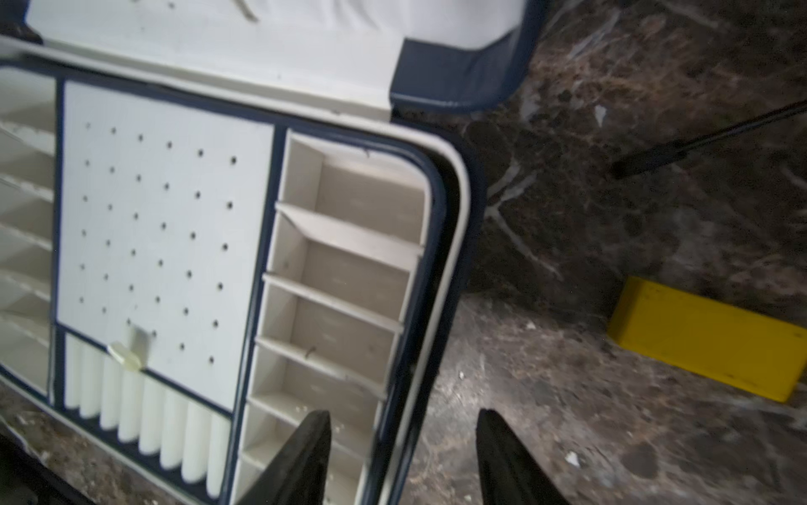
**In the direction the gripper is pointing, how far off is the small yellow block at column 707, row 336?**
About 27 mm along the axis.

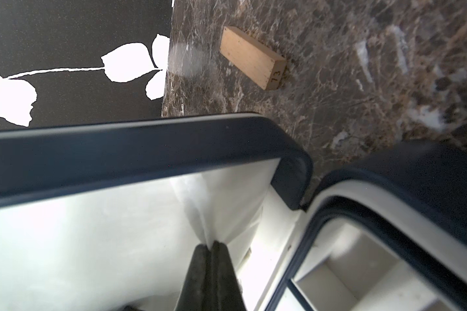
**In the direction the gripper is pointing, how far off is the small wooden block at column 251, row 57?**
About 129 mm along the axis.

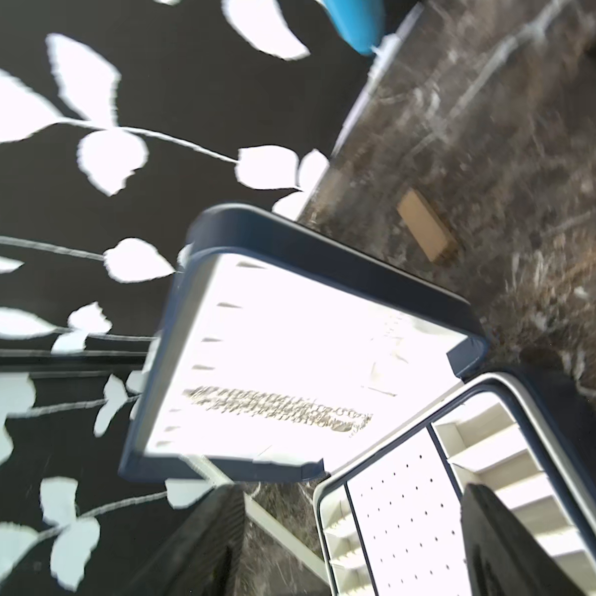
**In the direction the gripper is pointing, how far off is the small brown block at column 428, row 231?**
About 236 mm along the axis.

